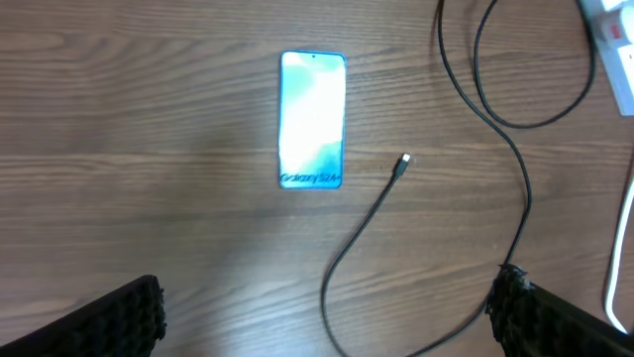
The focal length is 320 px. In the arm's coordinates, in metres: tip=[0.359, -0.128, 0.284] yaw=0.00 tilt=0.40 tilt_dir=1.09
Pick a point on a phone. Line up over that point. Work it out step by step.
Phone: pixel (311, 69)
Spot straight below the gripper: (268, 183)
Error right in the picture ≈ 0.048 m
Error up in the picture ≈ 0.132 m
Picture right, in the arm's axes = (cos(yaw), sin(yaw)) = (cos(0.00), sin(0.00)) = (1.000, 0.000)
Picture up, in the arm's axes = (-sin(yaw), cos(yaw)) = (0.000, 1.000)
Move = error right × picture right + error up × picture up = 0.048 × (1.000, 0.000) + 0.132 × (0.000, 1.000) = (0.048, 0.132) m
Target = tip + move = (0.359, -0.128) + (0.048, 0.132) = (0.407, 0.004) m
Distance to move = √(0.048² + 0.132²) = 0.140 m
Already lined up (within 0.02 m)? 0.140 ≥ 0.02, so no
